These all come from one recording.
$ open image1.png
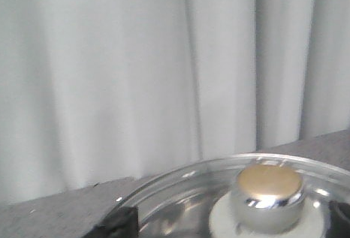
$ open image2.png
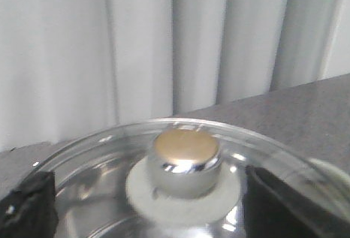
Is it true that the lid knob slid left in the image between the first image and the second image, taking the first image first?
Yes
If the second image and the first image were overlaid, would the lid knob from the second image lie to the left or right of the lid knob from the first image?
Left
